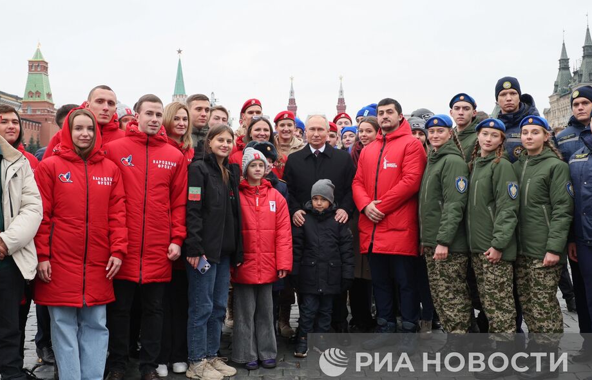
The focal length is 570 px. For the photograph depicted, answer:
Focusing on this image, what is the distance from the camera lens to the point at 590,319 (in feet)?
18.4

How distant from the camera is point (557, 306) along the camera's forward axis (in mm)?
5191

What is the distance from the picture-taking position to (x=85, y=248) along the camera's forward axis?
4612 mm

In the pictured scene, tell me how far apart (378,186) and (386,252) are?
712 millimetres

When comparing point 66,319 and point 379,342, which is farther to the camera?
point 379,342

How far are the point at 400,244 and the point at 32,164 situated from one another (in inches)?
143

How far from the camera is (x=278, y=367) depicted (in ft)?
17.9

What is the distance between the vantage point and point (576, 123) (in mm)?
6100

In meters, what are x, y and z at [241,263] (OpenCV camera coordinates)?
(-0.52, 0.70, 5.46)

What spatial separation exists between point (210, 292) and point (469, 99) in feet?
11.2

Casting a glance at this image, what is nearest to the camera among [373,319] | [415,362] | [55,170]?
[55,170]

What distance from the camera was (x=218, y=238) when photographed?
514 centimetres

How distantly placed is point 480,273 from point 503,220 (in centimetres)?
59

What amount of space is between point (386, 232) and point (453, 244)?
73cm

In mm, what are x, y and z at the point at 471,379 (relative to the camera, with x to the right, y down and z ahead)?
(1561, 1683, 5044)

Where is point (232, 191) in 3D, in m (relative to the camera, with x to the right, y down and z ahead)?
(-0.60, 0.02, 5.41)

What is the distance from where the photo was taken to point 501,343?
524cm

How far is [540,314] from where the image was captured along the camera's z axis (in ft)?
16.8

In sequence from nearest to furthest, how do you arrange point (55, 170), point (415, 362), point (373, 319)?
point (55, 170), point (415, 362), point (373, 319)

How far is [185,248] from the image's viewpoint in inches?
203

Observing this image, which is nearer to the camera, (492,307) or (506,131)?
(492,307)

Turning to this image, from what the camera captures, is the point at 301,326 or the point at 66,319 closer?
the point at 66,319

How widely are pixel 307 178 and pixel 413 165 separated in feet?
3.99
